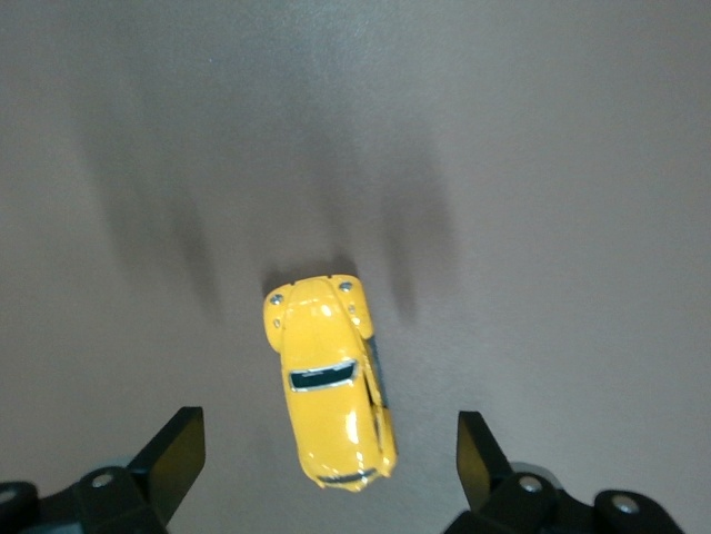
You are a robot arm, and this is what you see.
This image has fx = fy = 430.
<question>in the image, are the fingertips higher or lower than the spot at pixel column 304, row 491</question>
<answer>Higher</answer>
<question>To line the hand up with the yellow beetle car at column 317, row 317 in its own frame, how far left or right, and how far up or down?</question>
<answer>0.7 centimetres to the left, 4.1 centimetres up</answer>
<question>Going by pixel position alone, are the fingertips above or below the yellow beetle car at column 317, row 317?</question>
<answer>Below</answer>
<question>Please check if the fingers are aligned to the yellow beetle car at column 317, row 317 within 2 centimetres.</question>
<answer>Nope</answer>
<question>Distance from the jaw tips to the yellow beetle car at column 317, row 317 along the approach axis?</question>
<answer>2.3 centimetres</answer>
